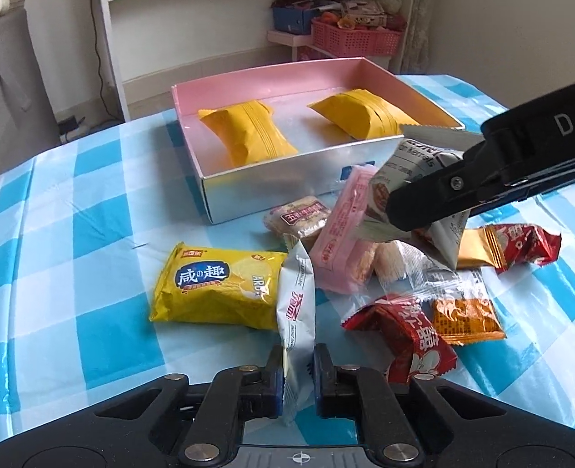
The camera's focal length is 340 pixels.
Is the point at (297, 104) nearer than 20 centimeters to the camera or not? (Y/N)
N
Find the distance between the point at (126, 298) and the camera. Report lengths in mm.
207 millimeters from the camera.
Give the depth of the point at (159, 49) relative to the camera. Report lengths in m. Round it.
I'd estimate 1.05 meters.
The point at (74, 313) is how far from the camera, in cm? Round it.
Estimated at 20 centimeters.
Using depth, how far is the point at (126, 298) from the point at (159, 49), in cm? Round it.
Approximately 117 centimeters.
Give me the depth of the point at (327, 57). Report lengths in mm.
Maybe 1084 millimeters.
